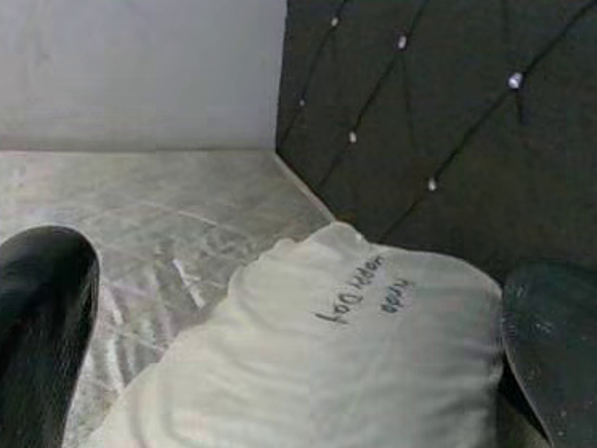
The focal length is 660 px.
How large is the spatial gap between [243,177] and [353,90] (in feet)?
1.122

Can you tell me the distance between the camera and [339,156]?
1219 mm

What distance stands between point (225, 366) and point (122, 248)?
54.7cm

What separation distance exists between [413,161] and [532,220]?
0.268 meters

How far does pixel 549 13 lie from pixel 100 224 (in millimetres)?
762

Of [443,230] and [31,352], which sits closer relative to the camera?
[31,352]

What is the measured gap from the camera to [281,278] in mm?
712

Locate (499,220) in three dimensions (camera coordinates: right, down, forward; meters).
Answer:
(0.242, -0.004, 0.800)

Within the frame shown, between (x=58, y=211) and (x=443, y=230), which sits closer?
(x=443, y=230)

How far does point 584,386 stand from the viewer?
0.278ft

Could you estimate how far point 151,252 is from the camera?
1033mm

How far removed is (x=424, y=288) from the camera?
0.687 meters

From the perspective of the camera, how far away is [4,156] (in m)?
1.346

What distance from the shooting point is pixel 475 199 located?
843 mm

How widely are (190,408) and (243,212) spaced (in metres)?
0.741

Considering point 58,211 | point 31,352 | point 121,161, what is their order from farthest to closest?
point 121,161 > point 58,211 > point 31,352

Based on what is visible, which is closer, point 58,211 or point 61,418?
point 61,418

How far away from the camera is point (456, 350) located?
61.7 cm

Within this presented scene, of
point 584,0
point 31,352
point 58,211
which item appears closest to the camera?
point 31,352

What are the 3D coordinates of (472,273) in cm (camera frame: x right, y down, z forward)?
(20.1, 5.8, 76.9)

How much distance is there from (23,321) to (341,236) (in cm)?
73.1

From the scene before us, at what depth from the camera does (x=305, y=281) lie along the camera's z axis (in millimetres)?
686

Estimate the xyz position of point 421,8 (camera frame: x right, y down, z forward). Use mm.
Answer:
(176, -311, 954)
